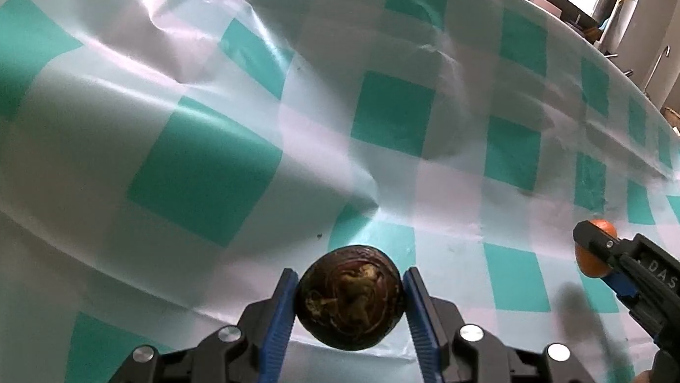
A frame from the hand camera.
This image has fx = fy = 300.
Looking from the camera, where would a wedge on the tangerine at pixel column 598, row 258 stop it from drifting sideways into the dark brown round fruit at pixel column 350, row 299, right or left?
[A] left [B] right
Answer:
[A]
Sweeping the tangerine at pixel column 598, row 258 away from the dark brown round fruit at pixel column 350, row 299 means moving it which way in the image, right or left?
[A] left [B] right
Answer:
[B]
